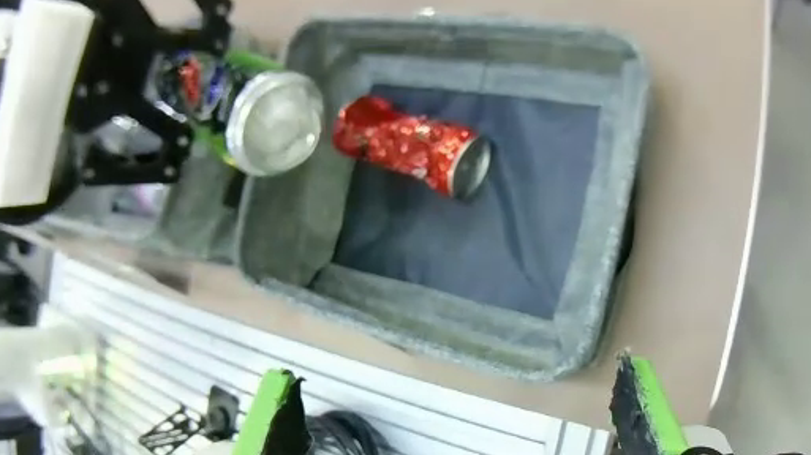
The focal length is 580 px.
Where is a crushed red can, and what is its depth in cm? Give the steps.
Location: (438, 154)
Endpoints: (400, 173), (423, 117)
Size in the image = √((423 − 400)² + (173 − 117)²) = 61 px
Physical size ≈ 4.5 cm
Depth = focal length × physical size / size in the image = 580 × 4.5 / 61 = 42.8 cm
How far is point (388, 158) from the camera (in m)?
0.435
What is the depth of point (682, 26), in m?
0.385
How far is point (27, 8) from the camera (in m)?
0.148
